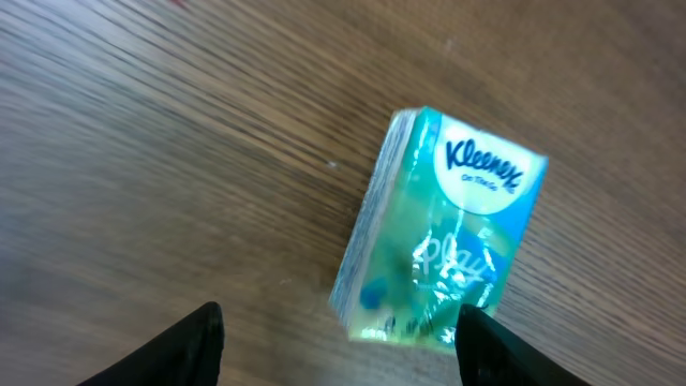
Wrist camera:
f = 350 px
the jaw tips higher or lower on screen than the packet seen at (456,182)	Lower.
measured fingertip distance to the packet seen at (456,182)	5 centimeters.
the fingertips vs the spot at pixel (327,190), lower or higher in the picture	Lower.
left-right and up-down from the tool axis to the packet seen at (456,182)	Right 3 centimeters / up 3 centimeters.
